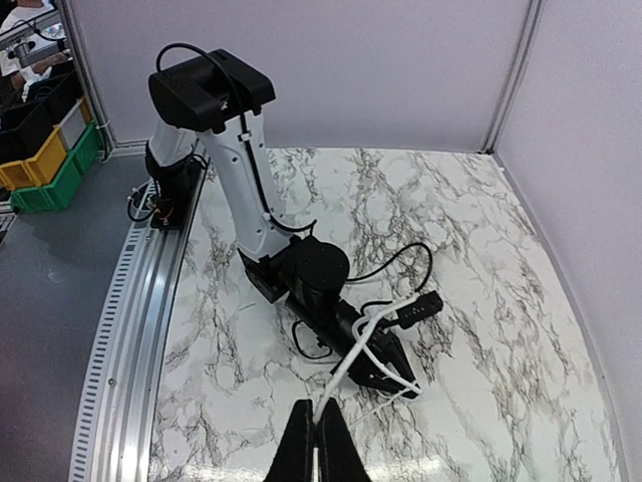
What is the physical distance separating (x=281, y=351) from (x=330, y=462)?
426mm

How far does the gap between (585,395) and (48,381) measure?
867mm

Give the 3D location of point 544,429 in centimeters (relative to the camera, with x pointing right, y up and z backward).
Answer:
(34.3, -28.2, -38.0)

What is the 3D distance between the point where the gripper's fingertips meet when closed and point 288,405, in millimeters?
368

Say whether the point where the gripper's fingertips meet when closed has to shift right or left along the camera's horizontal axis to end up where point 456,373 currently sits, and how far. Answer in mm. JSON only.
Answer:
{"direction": "right", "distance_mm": 208}

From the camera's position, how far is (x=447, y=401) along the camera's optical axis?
42.2cm

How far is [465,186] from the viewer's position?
71.9cm

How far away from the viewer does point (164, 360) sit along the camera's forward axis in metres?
0.45

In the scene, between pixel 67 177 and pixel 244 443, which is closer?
pixel 244 443

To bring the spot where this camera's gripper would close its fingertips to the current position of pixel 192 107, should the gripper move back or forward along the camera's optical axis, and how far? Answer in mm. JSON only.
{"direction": "forward", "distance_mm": 198}

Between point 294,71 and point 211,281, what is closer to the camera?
point 211,281

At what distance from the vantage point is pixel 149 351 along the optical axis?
1.503ft

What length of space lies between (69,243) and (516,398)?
0.84 metres

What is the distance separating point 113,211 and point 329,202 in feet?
1.48

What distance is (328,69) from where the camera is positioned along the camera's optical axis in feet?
2.33

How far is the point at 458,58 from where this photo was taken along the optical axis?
68.4cm

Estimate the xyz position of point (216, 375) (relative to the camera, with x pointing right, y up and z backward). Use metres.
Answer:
(-0.134, -0.188, -0.442)

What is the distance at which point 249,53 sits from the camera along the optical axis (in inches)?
26.39

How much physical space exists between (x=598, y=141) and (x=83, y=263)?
98.0 centimetres

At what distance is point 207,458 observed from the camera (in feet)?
1.20

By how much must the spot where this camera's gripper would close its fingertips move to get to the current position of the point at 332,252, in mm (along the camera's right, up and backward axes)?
(20, 37, -282)

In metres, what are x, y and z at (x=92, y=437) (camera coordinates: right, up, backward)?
(-0.309, -0.279, -0.363)

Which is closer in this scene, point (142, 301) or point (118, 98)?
point (142, 301)

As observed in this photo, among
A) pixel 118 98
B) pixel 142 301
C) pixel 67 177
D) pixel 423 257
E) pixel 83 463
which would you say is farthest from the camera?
pixel 118 98

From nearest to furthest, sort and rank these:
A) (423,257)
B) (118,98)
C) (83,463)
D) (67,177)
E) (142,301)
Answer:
(83,463) → (142,301) → (423,257) → (67,177) → (118,98)

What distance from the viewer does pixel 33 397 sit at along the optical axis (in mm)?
385

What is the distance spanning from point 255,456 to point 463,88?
2.829 feet
